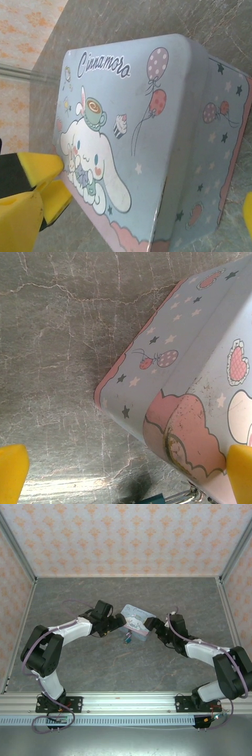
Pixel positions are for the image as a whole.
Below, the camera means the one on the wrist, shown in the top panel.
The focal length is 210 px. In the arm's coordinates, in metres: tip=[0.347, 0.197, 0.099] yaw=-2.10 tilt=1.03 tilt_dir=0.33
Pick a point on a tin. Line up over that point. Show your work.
Tin: pixel (145, 136)
Going straight down, the gripper lands at: (165, 197)
Offset right in the picture ≈ -0.008 m
Offset up in the picture ≈ 0.031 m
Picture right, in the arm's axes = (cos(yaw), sin(yaw)) = (cos(-2.10), sin(-2.10)) = (-0.505, -0.863)
Picture up, in the arm's axes = (-sin(yaw), cos(yaw)) = (0.863, -0.505)
Move = offset right · picture right + offset up · picture up = -0.008 · (-0.505, -0.863) + 0.031 · (0.863, -0.505) = (0.031, -0.009) m
Target = tip + move = (0.347, 0.197) + (0.031, -0.009) = (0.378, 0.188) m
Length of the move = √(0.031² + (-0.009)²) = 0.032 m
Lined up before the move (within 0.02 m)? 0.032 ≥ 0.02, so no
